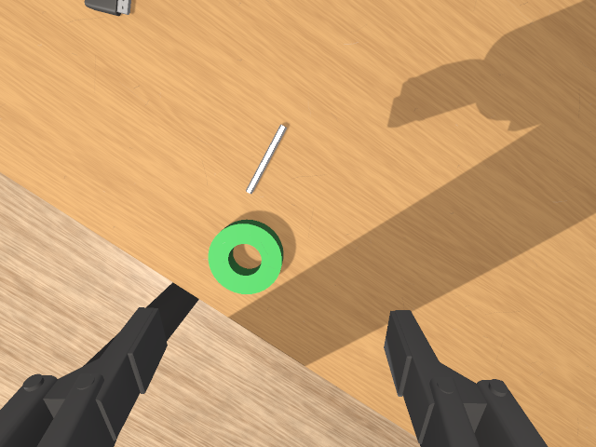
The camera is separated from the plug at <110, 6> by 27 centimetres.
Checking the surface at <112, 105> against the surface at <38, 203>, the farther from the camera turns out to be the surface at <38, 203>.
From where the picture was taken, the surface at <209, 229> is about 32 centimetres away.
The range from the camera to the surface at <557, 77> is 27 centimetres.
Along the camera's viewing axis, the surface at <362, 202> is 31 centimetres out.
